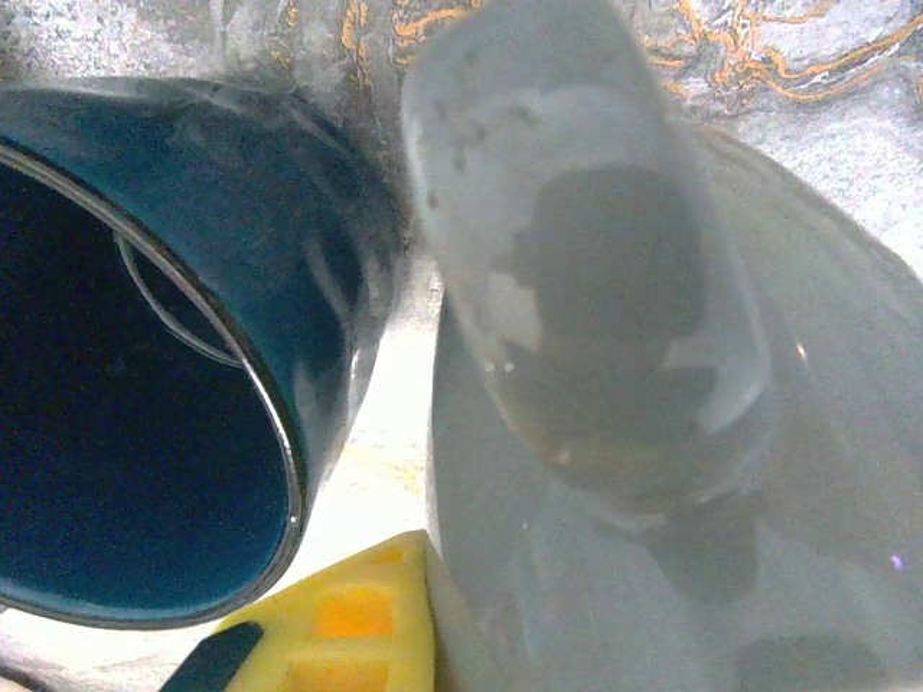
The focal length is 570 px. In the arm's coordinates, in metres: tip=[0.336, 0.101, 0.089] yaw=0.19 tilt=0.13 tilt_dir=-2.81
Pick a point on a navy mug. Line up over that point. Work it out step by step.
Navy mug: at (199, 238)
Spot straight below the gripper: (501, 351)
Gap right in the picture ≈ -0.031 m
Gap up in the picture ≈ 0.055 m
Picture right, in the arm's axes = (cos(yaw), sin(yaw)) = (cos(0.19), sin(0.19)) = (0.982, 0.189)
Picture up, in the arm's axes = (-sin(yaw), cos(yaw)) = (-0.189, 0.982)
Move = gap right × picture right + gap up × picture up = -0.031 × (0.982, 0.189) + 0.055 × (-0.189, 0.982) = (-0.041, 0.048) m
Goal = tip + move = (0.336, 0.101) + (-0.041, 0.048) = (0.295, 0.149) m
Length of the move = √((-0.041)² + 0.048²) = 0.063 m
Lined up before the move (within 0.02 m)? 0.063 ≥ 0.02, so no
